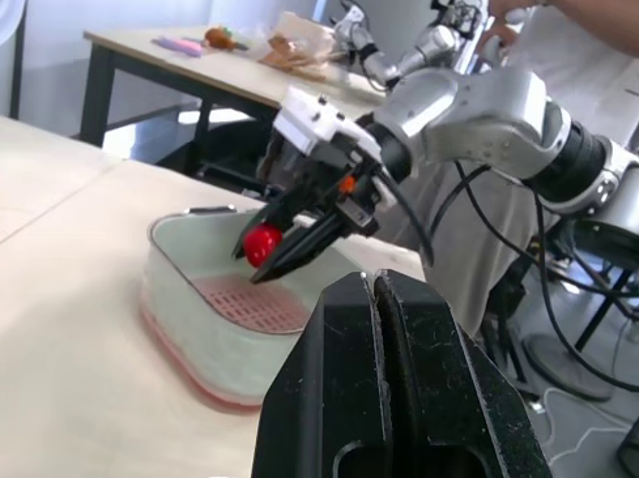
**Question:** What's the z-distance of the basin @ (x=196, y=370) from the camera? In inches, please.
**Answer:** 12.9 in

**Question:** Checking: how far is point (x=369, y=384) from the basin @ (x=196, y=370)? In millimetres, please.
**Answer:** 287 mm

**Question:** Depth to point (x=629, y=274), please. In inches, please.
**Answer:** 15.3 in

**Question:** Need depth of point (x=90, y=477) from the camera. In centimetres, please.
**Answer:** 25.7 cm

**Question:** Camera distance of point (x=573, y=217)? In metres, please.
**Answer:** 0.394 m

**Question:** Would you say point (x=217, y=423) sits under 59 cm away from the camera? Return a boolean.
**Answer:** true

